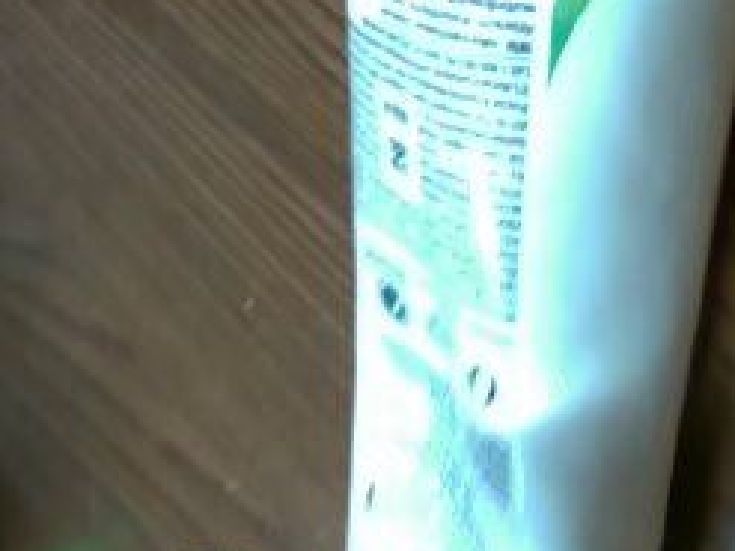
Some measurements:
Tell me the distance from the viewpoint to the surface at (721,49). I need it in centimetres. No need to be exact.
approx. 10 centimetres
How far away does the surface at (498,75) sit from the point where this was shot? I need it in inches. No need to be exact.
approx. 4 inches
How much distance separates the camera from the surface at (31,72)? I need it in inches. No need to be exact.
approx. 11 inches
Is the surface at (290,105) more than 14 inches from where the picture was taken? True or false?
false
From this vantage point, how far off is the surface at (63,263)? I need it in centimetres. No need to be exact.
approx. 29 centimetres
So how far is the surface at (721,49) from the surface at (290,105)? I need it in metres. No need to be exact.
approx. 0.11 metres
